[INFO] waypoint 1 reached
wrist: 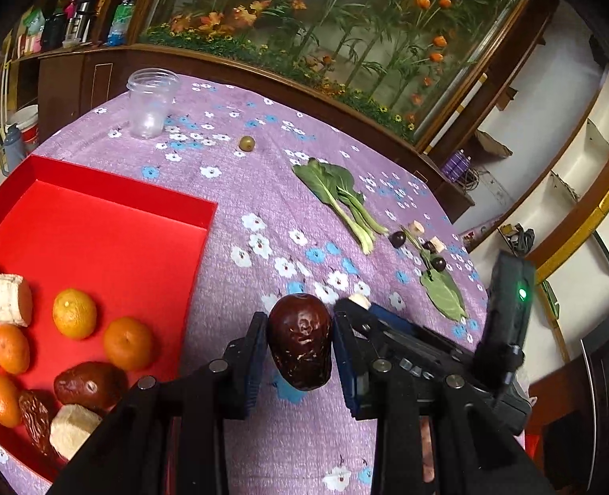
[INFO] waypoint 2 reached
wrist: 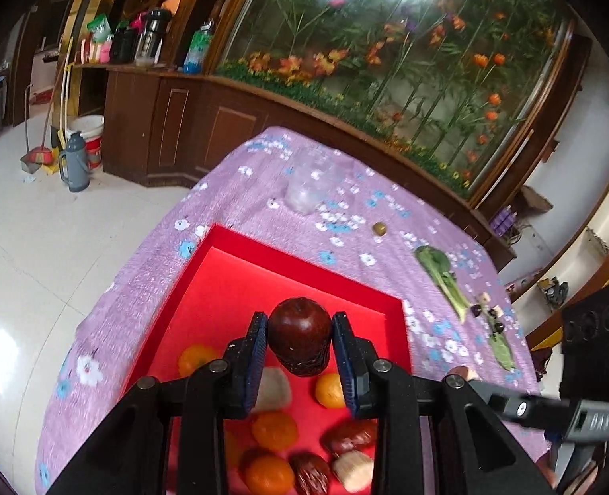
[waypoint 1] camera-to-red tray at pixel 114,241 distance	158 millimeters
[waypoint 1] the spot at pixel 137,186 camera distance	170 millimeters
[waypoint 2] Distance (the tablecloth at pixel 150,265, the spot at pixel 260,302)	115 millimeters
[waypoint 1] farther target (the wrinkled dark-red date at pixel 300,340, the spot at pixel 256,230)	The spot at pixel 256,230
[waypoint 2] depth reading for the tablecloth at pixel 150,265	199 millimeters
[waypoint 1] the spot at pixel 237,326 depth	172 millimeters
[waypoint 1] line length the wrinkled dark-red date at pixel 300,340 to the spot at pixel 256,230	158 millimeters
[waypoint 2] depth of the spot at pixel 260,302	232 millimeters
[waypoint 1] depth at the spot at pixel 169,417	59 millimeters
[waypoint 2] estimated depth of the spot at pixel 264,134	532 millimeters
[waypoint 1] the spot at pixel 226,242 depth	217 millimeters
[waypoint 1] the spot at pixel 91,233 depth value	149 millimeters
